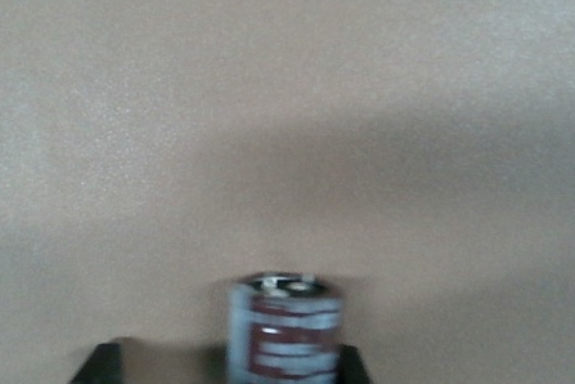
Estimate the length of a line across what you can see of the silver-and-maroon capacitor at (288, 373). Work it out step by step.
Real size ~ 2.8 cm
Endpoints: (228, 371), (336, 376)
Size in the image = sqrt((336 - 228)**2 + (376 - 371)**2) = 108 px
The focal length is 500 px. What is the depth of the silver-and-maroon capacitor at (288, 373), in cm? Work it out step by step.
Depth = focal length * real size / size in the image = 500 * 2.8 / 108 = 13.0 cm
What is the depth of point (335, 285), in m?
0.151
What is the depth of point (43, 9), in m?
0.147
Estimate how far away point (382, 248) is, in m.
0.150
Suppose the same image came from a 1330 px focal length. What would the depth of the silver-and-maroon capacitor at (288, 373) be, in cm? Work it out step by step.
Depth = focal length * real size / size in the image = 1330 * 2.8 / 108 = 34.5 cm
